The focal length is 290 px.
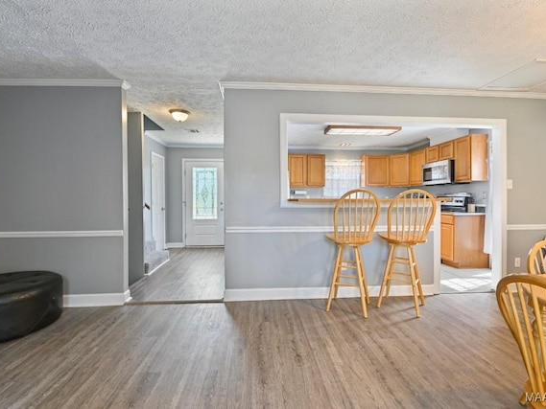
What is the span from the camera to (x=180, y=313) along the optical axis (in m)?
2.90

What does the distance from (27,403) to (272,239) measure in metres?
2.19

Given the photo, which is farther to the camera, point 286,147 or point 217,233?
point 217,233

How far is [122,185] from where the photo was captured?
3.16 m

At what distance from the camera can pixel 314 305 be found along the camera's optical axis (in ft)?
9.98

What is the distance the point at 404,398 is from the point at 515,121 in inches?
135

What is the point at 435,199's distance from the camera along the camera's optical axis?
282 cm

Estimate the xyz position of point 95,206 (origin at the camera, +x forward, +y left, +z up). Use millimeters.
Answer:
(3136, 1876, -20)

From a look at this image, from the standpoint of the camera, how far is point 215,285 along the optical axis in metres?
3.79

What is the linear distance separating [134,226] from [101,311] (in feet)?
4.38

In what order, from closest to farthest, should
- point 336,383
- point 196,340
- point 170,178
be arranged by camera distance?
1. point 336,383
2. point 196,340
3. point 170,178

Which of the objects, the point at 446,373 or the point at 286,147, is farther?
the point at 286,147

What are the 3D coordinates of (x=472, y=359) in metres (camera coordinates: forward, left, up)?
(2.01, -1.40, -1.09)

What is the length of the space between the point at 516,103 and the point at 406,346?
10.3 feet

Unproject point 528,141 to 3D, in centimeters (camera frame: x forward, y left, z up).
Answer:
(337, -301, 75)

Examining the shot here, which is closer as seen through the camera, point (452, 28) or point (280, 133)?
point (452, 28)

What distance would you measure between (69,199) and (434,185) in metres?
5.99

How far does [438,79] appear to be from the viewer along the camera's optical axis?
9.84ft

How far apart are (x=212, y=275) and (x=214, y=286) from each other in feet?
1.89

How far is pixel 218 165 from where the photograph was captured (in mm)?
6744

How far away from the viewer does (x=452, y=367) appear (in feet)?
6.31

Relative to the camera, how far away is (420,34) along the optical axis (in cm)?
219

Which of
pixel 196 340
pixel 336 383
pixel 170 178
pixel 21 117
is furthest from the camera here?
pixel 170 178
